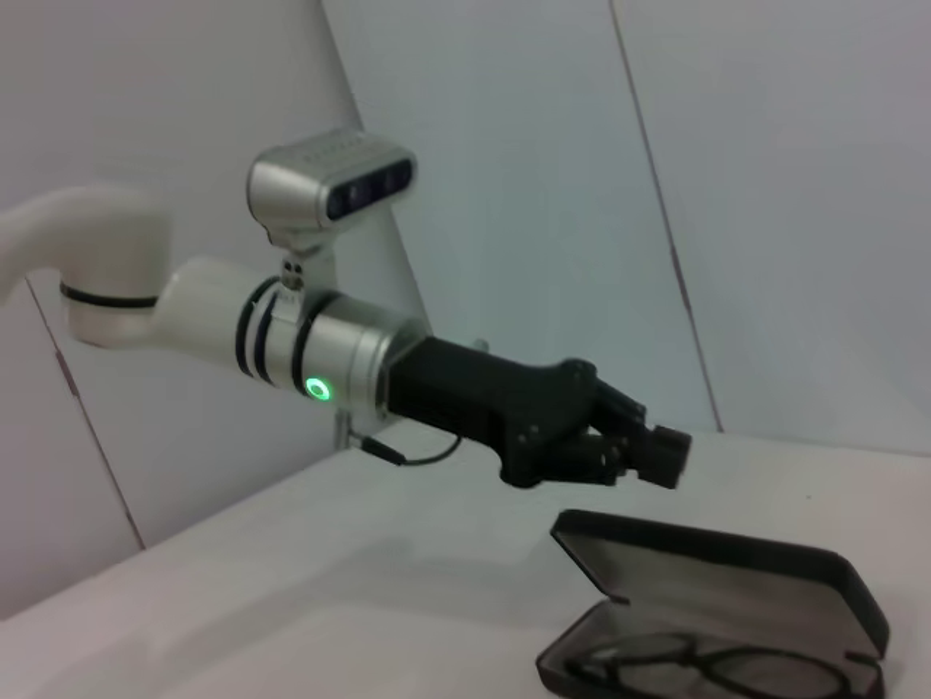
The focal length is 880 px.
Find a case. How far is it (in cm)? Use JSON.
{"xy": [729, 589], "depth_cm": 42.3}
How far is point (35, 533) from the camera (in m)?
0.835
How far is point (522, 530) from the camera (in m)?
0.678
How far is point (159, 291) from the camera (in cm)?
50.7
